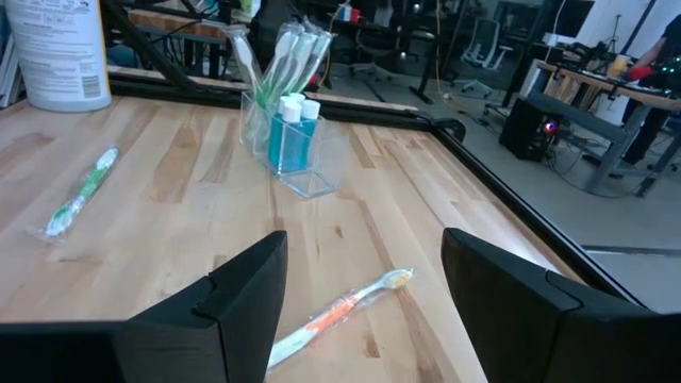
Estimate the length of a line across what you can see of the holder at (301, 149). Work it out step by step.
Real size ~ 16.6 cm
Opposite edges: (241, 133), (346, 168)
Size in the image = sqrt((346 - 241)**2 + (168 - 133)**2) = 111 px
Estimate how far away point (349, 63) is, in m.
4.874
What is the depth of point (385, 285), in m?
0.317
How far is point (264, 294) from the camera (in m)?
0.083
